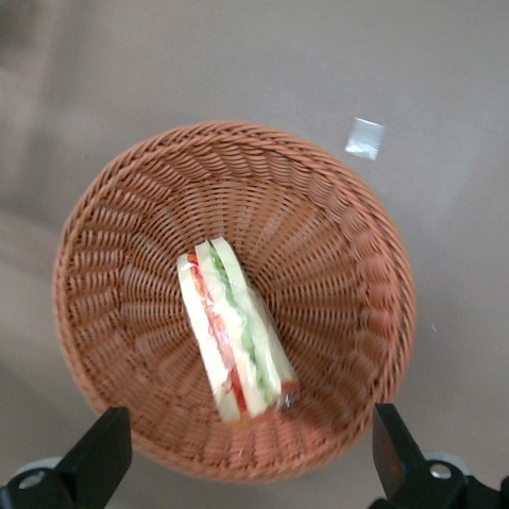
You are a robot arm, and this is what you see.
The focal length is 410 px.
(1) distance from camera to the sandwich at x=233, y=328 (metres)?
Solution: 0.298
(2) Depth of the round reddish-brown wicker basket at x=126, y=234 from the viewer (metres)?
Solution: 0.370
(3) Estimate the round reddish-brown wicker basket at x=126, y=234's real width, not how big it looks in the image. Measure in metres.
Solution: 0.294
